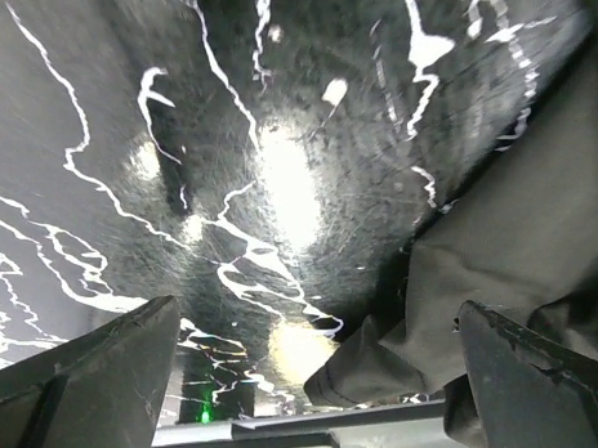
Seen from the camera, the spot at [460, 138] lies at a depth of 12 cm.
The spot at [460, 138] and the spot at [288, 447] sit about 32 cm from each other.
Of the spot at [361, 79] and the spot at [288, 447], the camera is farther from the spot at [288, 447].
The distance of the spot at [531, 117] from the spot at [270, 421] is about 29 cm.
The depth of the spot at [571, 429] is 9 cm.
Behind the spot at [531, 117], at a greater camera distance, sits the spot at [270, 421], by 22 cm.
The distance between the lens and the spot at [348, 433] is 37 cm.
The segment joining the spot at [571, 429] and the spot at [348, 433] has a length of 31 cm.
